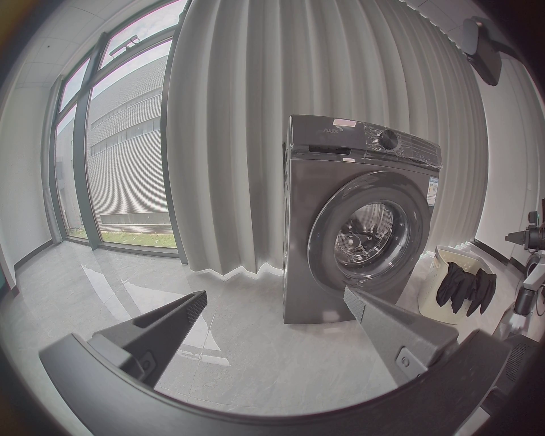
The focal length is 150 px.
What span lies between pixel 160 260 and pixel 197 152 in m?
1.01

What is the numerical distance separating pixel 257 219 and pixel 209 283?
53.8 cm

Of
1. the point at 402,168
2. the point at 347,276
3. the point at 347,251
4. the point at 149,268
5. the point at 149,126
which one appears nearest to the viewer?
the point at 402,168

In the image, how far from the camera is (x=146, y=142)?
0.87 metres

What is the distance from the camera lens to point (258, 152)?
753 millimetres

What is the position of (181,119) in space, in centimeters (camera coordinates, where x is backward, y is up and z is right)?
(-66.3, 56.4, -51.7)

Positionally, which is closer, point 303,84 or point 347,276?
point 347,276

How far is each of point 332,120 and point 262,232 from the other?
27.81 inches

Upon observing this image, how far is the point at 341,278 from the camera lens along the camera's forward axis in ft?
1.55

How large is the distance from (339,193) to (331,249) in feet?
0.58

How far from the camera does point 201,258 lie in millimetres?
956

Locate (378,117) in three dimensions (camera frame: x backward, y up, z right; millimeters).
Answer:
(-661, 612, 644)

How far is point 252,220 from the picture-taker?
0.83 m

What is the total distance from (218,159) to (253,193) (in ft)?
0.90

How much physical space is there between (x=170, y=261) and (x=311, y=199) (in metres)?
1.28

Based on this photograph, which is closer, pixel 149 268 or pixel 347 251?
pixel 347 251

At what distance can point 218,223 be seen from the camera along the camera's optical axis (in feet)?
2.74

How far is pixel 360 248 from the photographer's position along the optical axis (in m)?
0.55

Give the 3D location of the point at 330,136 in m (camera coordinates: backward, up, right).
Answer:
(-0.349, 0.217, 0.156)

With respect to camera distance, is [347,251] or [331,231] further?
[347,251]

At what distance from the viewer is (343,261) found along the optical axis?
0.54 meters

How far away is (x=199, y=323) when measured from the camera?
1.969 feet

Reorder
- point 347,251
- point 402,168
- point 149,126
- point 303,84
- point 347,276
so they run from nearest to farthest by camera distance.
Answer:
point 402,168 → point 347,276 → point 347,251 → point 303,84 → point 149,126
